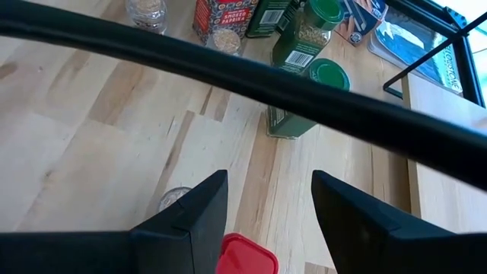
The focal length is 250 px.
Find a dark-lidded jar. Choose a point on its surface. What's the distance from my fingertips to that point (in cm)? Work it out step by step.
Where the fingertips would meet: pixel (272, 180), depth ≈ 10.9 cm
Dark-lidded jar: pixel (303, 40), depth ≈ 27.9 cm
Ahead = object depth - fingertip depth = 27.9 - 10.9 = 17.0 cm
Right of the fingertips ≈ 5.2 cm
Down from the fingertips ≈ -13.0 cm
Total distance = √(ahead² + right² + down²) = √(17.0² + 5.2² + (-13.0)²) = 22.0 cm
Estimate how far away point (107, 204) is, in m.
0.226
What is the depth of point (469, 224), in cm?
30.5
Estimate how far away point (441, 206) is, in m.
0.301
